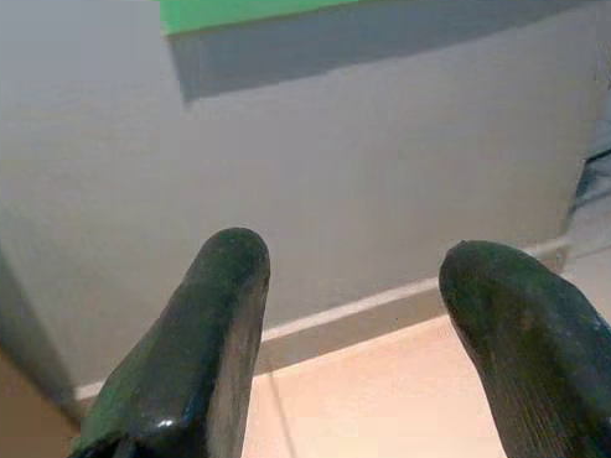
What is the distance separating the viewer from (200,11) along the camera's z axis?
48.6 centimetres

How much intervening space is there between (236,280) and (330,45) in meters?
0.54

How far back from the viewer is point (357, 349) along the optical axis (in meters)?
0.95

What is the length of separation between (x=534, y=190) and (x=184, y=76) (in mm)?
631

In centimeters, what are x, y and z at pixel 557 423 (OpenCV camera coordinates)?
(3.1, 2.4, 6.1)

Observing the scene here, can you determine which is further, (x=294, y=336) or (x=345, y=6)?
(x=294, y=336)

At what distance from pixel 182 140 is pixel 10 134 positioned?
17.5 centimetres

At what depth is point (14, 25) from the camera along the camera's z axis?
471mm

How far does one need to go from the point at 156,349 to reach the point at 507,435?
53mm

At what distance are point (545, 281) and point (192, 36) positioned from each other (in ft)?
1.69

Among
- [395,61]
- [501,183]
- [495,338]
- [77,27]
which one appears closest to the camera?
[495,338]

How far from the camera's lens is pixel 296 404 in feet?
2.92

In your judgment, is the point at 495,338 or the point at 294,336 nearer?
the point at 495,338

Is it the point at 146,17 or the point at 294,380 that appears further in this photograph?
the point at 294,380

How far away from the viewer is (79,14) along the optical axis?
479 mm

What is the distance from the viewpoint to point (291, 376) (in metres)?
0.93

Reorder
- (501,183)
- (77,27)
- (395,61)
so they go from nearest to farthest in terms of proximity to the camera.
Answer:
(77,27)
(395,61)
(501,183)

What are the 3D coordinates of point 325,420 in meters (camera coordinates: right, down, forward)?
(0.034, 0.326, 0.868)

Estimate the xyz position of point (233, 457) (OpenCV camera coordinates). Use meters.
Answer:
(-0.010, 0.032, 0.073)

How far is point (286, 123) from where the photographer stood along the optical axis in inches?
24.56

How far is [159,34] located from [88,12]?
0.07m

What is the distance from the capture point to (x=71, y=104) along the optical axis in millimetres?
532

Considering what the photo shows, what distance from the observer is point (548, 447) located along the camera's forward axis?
63 mm
